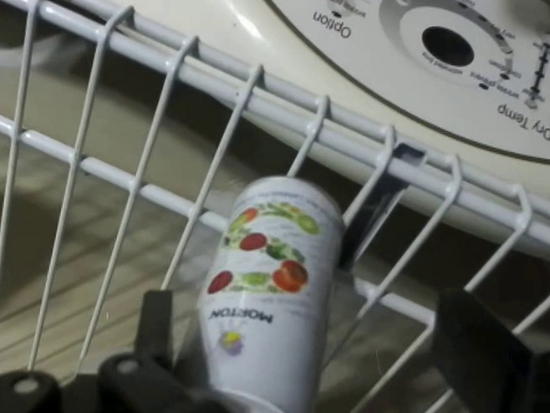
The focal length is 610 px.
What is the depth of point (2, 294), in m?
0.52
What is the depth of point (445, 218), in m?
0.22
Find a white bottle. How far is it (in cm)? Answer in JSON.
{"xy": [273, 313], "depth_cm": 16.8}
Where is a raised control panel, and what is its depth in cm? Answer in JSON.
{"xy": [491, 53], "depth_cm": 37.3}
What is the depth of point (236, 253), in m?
0.19
